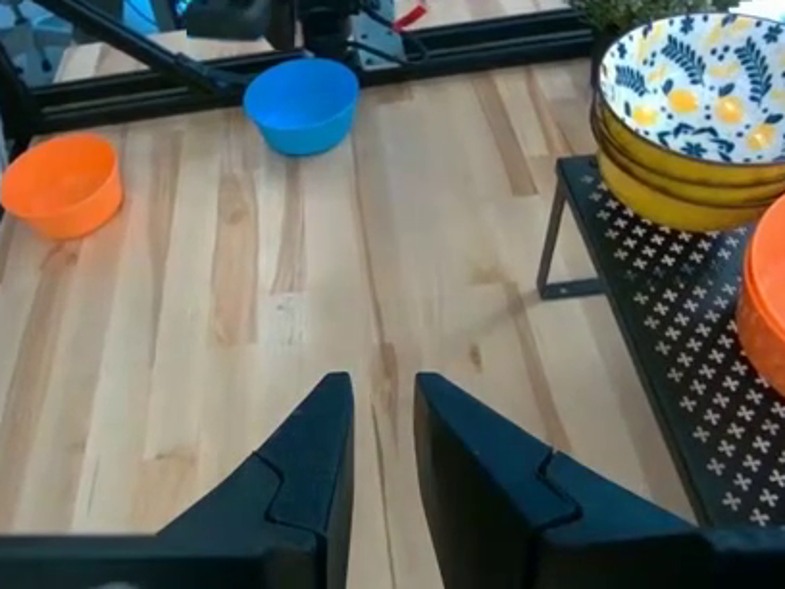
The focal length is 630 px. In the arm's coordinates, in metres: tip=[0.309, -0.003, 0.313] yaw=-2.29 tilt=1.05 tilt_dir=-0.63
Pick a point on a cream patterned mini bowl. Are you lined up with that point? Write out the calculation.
Cream patterned mini bowl: at (732, 93)
Spot straight below the gripper: below the image
Error right in the image: about 0.196 m
Error up in the image: about 0.261 m
Image right, in the arm's axes = (cos(yaw), sin(yaw)) = (cos(-2.29), sin(-2.29)) = (-0.659, -0.752)
Image up, in the arm's axes = (-sin(yaw), cos(yaw)) = (0.752, -0.659)
Move = error right * image right + error up * image up = 0.196 * (-0.659, -0.752) + 0.261 * (0.752, -0.659) = (0.067, -0.319) m
Goal = tip + move = (0.309, -0.003) + (0.067, -0.319) = (0.376, -0.322) m
Distance to move = sqrt(0.067^2 + (-0.319)^2) = 0.326 m
Lined up (within 0.02 m)? 0.326 >= 0.02, so no
